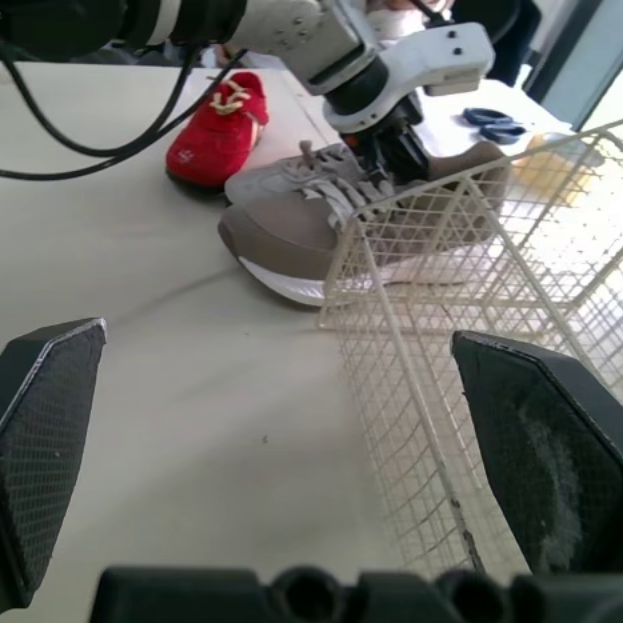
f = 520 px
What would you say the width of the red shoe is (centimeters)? 6.2
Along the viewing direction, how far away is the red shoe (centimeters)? 46.0
